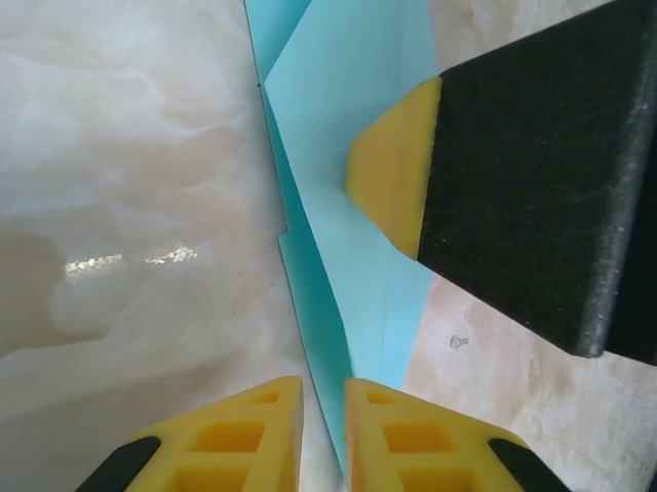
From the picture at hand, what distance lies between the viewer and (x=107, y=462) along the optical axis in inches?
2.24

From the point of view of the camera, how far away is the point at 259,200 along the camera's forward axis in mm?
115

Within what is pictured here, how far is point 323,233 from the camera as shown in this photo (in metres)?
0.129

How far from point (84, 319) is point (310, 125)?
0.272 feet

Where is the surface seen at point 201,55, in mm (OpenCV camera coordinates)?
(-32, -51, 105)

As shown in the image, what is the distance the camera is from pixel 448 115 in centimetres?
6.8

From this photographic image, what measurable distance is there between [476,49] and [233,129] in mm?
146

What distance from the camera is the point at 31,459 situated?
3.12 inches

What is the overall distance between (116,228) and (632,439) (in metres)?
0.409

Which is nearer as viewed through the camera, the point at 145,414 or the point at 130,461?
the point at 130,461

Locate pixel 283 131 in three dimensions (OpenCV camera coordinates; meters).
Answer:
(-0.011, -0.035, 0.121)

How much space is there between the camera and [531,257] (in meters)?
0.062

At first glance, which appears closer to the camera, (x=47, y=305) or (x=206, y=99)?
(x=47, y=305)

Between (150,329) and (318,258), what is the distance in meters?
0.054

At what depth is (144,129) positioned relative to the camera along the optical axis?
96mm

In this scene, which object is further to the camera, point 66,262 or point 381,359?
point 381,359

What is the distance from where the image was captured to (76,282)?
0.280ft
